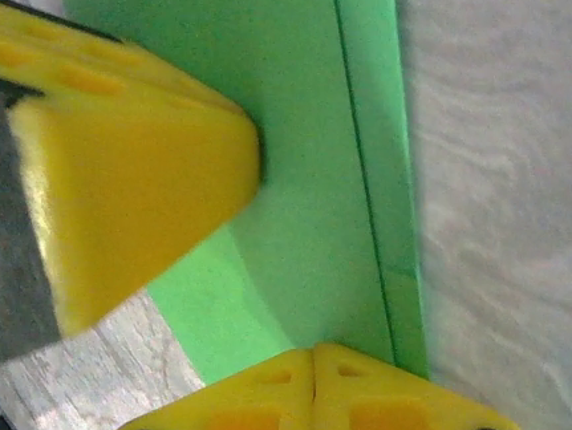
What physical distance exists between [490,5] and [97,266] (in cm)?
6.1

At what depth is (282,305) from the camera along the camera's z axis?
0.325 feet

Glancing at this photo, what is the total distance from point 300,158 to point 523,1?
4.0 cm

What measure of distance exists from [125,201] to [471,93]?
0.049 metres

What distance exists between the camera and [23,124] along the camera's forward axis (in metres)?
0.063

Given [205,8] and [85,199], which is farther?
[205,8]

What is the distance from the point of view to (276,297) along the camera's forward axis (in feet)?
0.327

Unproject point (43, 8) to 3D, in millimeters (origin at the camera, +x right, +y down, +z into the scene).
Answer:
(-65, -56, 138)

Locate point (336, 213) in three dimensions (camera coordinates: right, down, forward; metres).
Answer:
(0.008, 0.000, 0.081)

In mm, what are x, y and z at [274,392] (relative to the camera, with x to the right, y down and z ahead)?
(-2, 25, 76)

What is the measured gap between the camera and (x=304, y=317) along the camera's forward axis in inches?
3.74

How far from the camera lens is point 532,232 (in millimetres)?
62

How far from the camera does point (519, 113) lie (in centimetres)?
5.9

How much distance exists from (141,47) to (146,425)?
74mm

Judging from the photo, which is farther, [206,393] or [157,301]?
[157,301]

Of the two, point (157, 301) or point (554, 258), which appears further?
point (157, 301)

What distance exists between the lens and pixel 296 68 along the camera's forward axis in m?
0.078

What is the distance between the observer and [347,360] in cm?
8.5

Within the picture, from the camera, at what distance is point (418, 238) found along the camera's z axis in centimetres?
7.5

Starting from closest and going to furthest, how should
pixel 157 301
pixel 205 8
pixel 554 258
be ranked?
pixel 554 258
pixel 205 8
pixel 157 301

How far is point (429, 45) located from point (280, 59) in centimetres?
2.5

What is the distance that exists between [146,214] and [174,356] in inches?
2.92

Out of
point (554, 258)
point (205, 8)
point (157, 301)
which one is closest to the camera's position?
point (554, 258)
